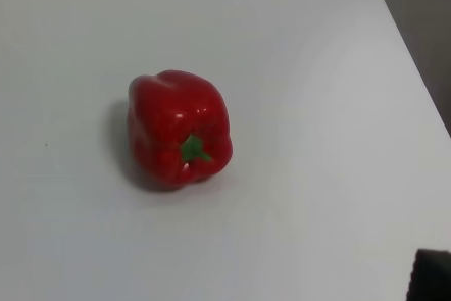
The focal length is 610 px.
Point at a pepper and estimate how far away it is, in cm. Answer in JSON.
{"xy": [179, 124], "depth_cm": 41.3}
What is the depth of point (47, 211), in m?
0.434
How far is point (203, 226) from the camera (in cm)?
43.2
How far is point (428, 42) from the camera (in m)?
0.848
